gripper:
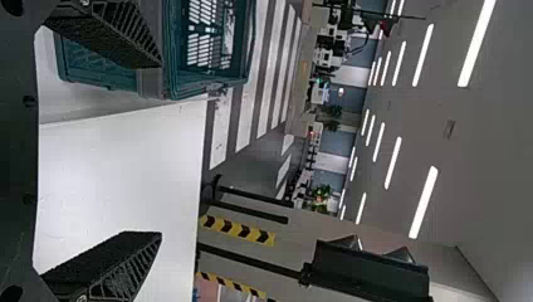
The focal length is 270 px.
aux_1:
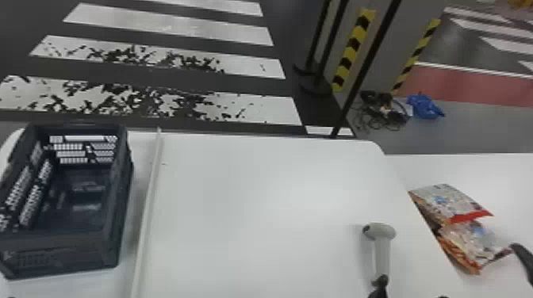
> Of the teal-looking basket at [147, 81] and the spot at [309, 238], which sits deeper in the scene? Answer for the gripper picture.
The spot at [309, 238].
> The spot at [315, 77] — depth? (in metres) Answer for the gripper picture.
About 9.23m.
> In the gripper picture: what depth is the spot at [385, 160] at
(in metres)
About 7.08m.
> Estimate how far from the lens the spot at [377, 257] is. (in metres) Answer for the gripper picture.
About 1.76m.
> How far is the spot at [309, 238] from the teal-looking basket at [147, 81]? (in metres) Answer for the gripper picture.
About 2.67m.
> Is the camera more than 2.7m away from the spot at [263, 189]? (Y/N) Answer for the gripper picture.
Y.
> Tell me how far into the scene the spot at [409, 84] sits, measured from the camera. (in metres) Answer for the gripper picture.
About 6.38m.
